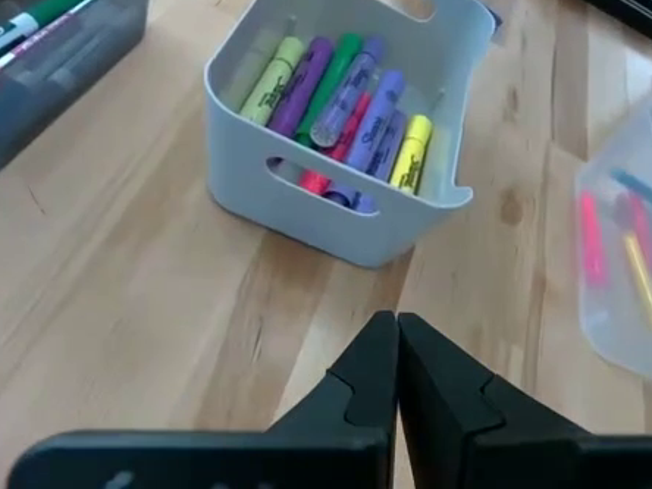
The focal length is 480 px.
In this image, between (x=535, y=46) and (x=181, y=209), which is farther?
(x=535, y=46)

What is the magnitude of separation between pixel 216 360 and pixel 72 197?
113 millimetres

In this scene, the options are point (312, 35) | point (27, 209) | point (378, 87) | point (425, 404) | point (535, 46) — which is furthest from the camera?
point (535, 46)

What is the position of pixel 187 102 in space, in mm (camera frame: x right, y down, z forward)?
(-86, -89, 305)

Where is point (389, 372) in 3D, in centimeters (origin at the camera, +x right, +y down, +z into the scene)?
(1.0, 2.0, 7.4)

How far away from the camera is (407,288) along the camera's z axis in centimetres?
28.5

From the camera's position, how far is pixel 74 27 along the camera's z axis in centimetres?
26.2

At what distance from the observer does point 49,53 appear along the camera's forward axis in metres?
0.252

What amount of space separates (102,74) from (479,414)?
307 millimetres

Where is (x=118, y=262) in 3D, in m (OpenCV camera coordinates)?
(-0.103, 0.009, 0.244)

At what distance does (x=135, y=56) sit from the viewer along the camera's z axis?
1.022ft

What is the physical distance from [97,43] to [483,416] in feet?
0.989

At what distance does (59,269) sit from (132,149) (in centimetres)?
8.1

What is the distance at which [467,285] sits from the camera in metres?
0.299

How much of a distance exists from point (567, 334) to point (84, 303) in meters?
0.284

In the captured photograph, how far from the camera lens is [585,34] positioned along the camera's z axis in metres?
0.526

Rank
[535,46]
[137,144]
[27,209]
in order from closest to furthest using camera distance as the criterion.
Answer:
[27,209], [137,144], [535,46]

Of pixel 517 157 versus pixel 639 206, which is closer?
pixel 639 206

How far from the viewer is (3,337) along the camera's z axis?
21.3cm

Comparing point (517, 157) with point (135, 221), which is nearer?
point (135, 221)

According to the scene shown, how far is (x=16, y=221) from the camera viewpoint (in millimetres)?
240

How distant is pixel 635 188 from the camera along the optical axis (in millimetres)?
309

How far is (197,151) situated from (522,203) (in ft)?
0.768
